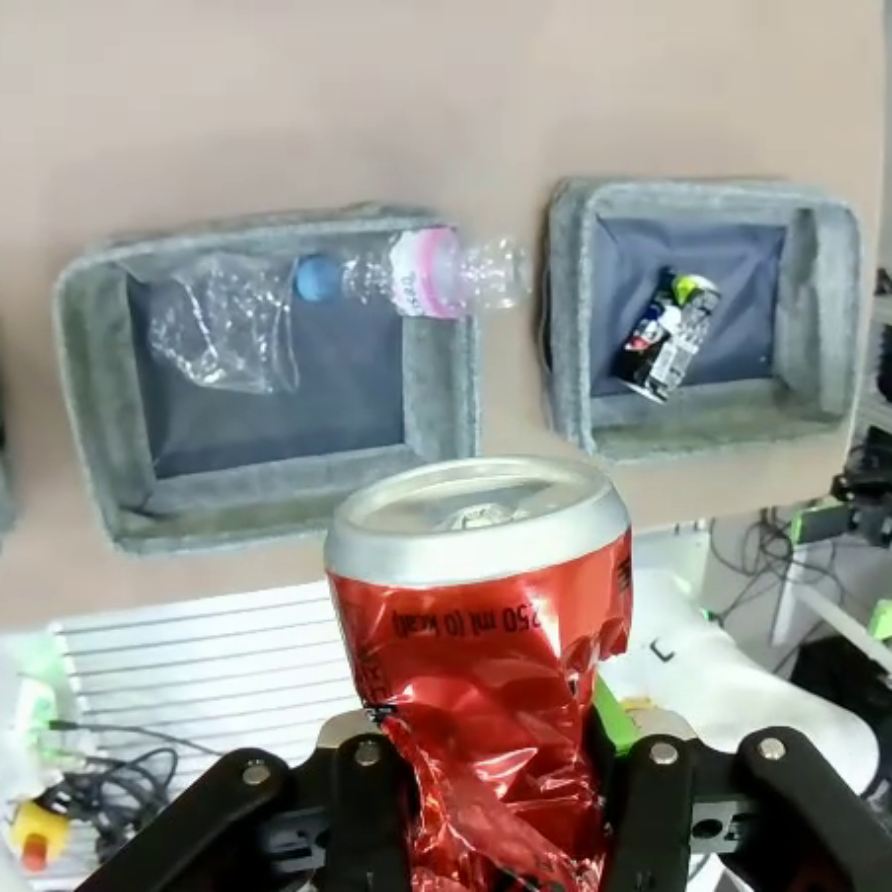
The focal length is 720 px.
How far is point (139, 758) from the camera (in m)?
0.806
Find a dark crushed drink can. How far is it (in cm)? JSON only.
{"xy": [666, 340], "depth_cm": 58.3}
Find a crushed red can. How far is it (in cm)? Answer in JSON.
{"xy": [480, 573], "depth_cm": 10.4}
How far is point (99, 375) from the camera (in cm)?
48.5
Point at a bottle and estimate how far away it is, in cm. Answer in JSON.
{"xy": [433, 275], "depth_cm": 43.9}
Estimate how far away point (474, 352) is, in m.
0.501
